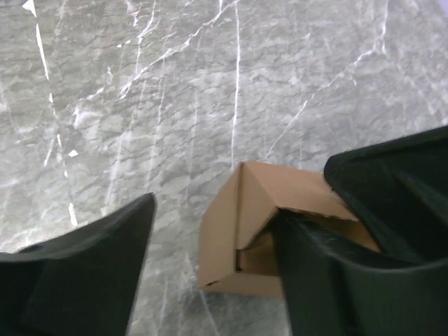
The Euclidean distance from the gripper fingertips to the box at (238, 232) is 2 centimetres.
